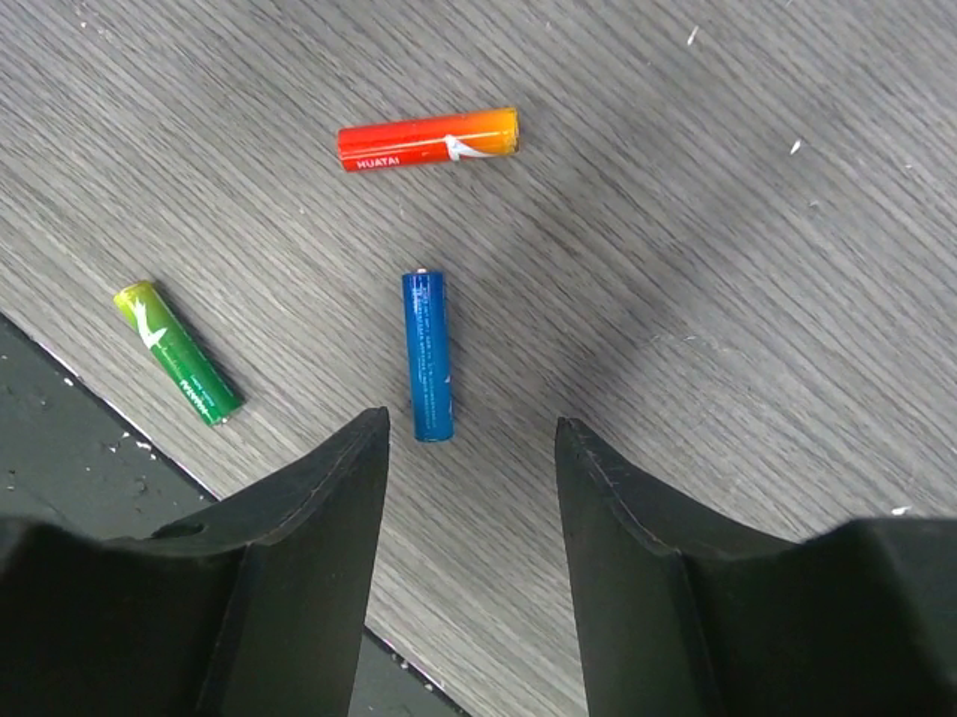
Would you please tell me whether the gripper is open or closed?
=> The gripper is open, with a clear gap between its two fingers.
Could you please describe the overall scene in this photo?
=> Three cylindrical batteries, one red and orange, one blue and one green, lie apart from each other on a grey surface with a streaked, wood-like grain. Two dark gripper fingers reach in from the bottom of the view, and a darker grey area shows at the lower left. A few small pale specks are scattered around.
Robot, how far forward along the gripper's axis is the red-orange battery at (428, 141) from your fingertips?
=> 4.2 centimetres
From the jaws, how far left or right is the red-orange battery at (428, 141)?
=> 0.9 centimetres left
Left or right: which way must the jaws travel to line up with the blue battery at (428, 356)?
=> left
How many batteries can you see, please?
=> Three batteries
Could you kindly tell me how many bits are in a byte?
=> Eight bits
